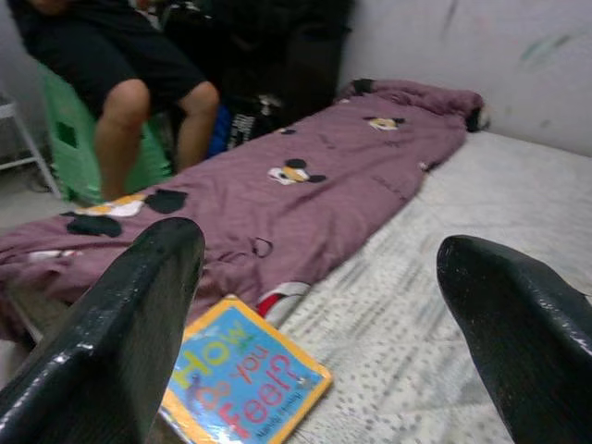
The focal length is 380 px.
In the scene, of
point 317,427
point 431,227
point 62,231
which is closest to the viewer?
point 317,427

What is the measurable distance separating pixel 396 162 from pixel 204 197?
50.0cm

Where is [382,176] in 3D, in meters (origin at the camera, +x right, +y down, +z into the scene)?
(0.206, -0.111, 0.906)

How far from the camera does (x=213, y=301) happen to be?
536 mm

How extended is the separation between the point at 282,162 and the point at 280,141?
0.136 metres

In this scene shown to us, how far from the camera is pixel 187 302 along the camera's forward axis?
9.4 centimetres

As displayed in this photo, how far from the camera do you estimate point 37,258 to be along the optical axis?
0.543 metres

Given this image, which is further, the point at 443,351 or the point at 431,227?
the point at 431,227

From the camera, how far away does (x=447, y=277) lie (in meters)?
0.098

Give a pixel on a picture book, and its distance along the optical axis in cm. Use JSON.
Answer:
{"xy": [242, 378], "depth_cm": 45.3}

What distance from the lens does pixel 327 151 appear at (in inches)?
40.15

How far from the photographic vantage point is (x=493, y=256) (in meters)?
0.080

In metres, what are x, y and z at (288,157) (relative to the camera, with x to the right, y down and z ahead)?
(-0.023, -0.168, 0.977)

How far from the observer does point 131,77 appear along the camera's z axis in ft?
3.298

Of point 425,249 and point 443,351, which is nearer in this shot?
point 443,351

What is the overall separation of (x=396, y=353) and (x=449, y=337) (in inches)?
3.53

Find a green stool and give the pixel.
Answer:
(68, 154)

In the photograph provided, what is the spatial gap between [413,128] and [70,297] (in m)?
1.043

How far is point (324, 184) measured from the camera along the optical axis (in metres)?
0.846
